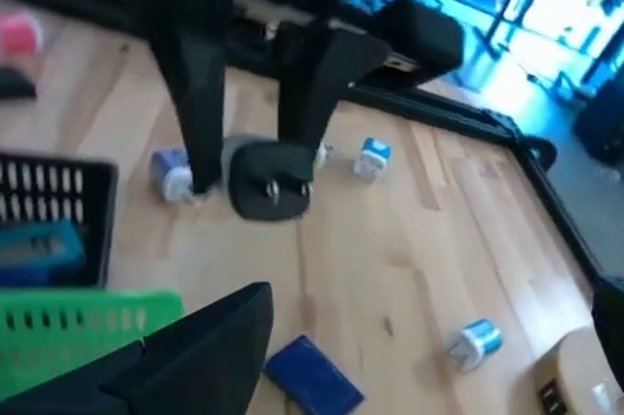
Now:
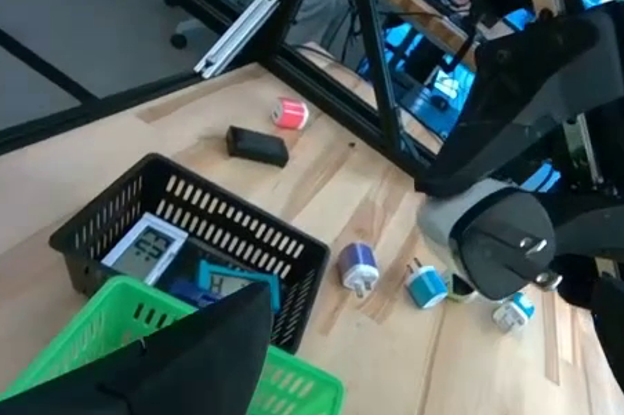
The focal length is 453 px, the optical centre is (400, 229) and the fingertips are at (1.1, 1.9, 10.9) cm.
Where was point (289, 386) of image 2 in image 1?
[124, 323]
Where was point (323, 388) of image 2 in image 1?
[159, 308]
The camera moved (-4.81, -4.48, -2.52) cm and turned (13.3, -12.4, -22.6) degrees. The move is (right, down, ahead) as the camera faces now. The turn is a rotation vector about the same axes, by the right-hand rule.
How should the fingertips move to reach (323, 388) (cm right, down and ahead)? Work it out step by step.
Same point in image 1: (159, 308)
Lens distortion: small
Corrected for the turn = (159, 308) rotated by (-13.3, 12.4, 22.6) degrees = (234, 329)
Shift in x = 234 - 323 = -89 px
Pixels from centre = 234 - 400 = -166 px
Depth = (focal length × move right - pixels from centre × move ahead) / shift = (453 × (-4.81) - (-166) × (-2.52)) / (-89) = (-2178.93 - 418.32) / (-89) = -2597.25 / (-89) = 29.2 cm
Right of the camera = (x - centre x) × depth / focal length = (323 - 400) × 29.2 / 453 = -5.0 cm
Down from the camera = (y - centre y) × depth / focal length = (388 - 229) × 29.2 / 453 = 10.2 cm
Offset = (right, down, depth) - fingertips = (-5.0, 10.2, 29.2) - (1.1, 1.9, 10.9) = (-6.1, 8.3, 18.3) cm
If I closed now, would that point be between the fingertips? no
